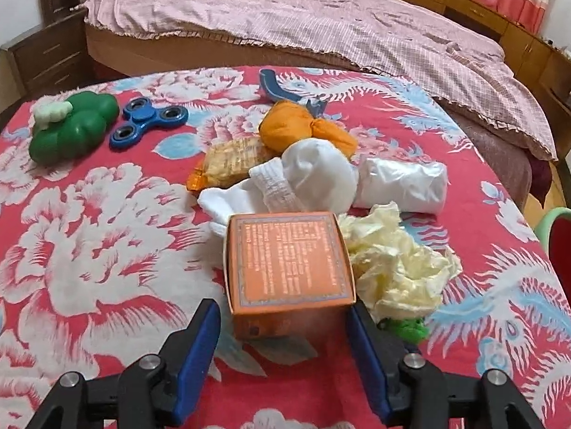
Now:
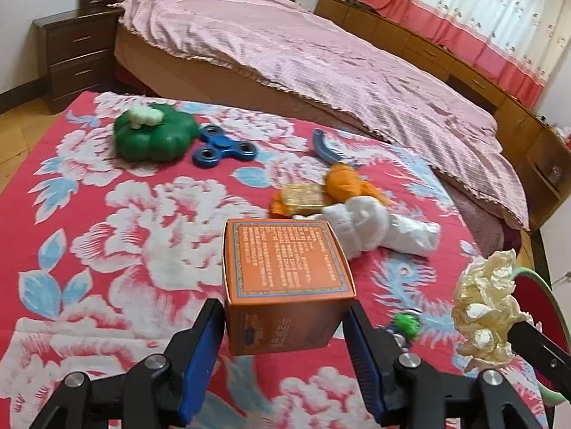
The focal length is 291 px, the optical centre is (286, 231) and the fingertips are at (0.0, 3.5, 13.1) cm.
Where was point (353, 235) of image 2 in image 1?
[295, 202]
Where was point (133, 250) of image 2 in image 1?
[38, 272]
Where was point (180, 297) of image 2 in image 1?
[78, 323]
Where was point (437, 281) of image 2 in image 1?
[450, 247]
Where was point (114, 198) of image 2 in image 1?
[28, 213]
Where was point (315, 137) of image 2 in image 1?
[263, 79]
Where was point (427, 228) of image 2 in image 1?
[425, 172]
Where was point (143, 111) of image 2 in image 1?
[48, 108]
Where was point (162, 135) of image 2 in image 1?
[71, 127]
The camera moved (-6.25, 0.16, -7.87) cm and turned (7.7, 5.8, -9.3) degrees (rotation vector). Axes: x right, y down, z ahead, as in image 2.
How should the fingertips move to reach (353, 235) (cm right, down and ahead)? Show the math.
Same point in image 1: (295, 202)
Lens distortion: small
Corrected for the turn = (295, 202) rotated by (-7.7, -5.8, 9.3) degrees = (267, 240)
Shift in x = 267 − 353 = -86 px
Pixels from centre = 267 − 286 = -19 px
Depth = (focal length × move right − pixels from centre × move ahead) ÷ shift = (291 × (-6.25) − (-19) × (-7.87)) ÷ (-86) = (-1818.75 − 149.53) ÷ (-86) = -1968.28 ÷ (-86) = 22.9 cm
Right of the camera = (x − centre x) × depth ÷ focal length = (353 − 286) × 22.9 ÷ 291 = 5.3 cm
Down from the camera = (y − centre y) × depth ÷ focal length = (235 − 231) × 22.9 ÷ 291 = 0.3 cm
Offset = (right, down, depth) − fingertips = (5.3, 0.3, 22.9) − (0.0, 3.5, 13.1) = (5.3, -3.2, 9.8) cm
Would closing now pinch that exact spot? no
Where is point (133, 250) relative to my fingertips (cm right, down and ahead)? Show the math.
Same point in image 1: (38, 272)
Lens distortion: too large to triangulate
Depth by eye ≈ 19.4 cm
Right of the camera ≈ -11.3 cm
Down from the camera ≈ 1.4 cm
Offset = (right, down, depth) − fingertips = (-11.3, 1.4, 19.4) − (0.0, 3.5, 13.1) = (-11.3, -2.1, 6.3) cm
Would closing now pinch that exact spot? no
